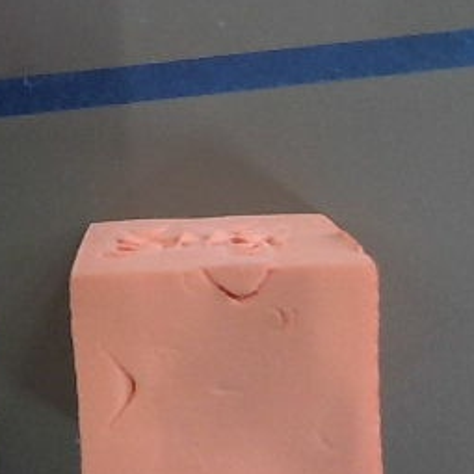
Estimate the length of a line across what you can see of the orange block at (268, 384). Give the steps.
Actual size ≈ 5.9 cm
Edges: (78, 392), (377, 380)
Size in the image = √((377 - 78)² + (392 - 380)²) = 299 px
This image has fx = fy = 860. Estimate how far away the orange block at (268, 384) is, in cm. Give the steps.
Depth = focal length · actual size / size in the image = 860 · 5.9 / 299 = 17.0 cm
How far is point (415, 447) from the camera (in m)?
0.240
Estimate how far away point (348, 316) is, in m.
0.170
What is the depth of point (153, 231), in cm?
21.1
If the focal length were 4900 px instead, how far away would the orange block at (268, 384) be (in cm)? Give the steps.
Depth = focal length · actual size / size in the image = 4900 · 5.9 / 299 = 96.7 cm
